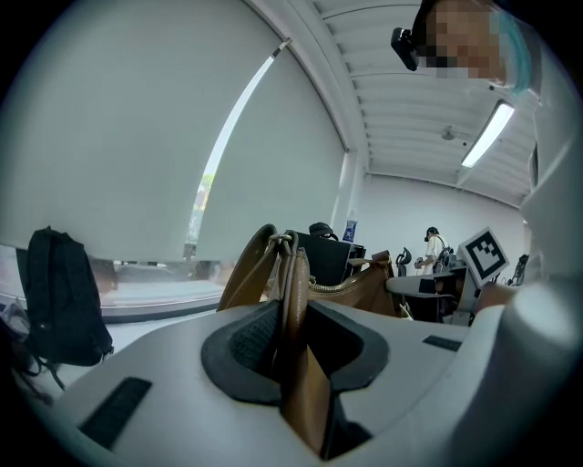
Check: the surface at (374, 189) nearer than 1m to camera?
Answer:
no
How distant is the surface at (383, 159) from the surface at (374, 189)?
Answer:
0.65m
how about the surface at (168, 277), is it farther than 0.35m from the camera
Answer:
yes
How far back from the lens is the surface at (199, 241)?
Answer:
0.59m
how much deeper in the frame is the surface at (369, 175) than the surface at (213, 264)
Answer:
1.55m
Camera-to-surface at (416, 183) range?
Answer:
2.10m
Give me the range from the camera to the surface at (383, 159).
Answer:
2.29m
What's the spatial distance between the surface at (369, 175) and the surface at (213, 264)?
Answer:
3.17m
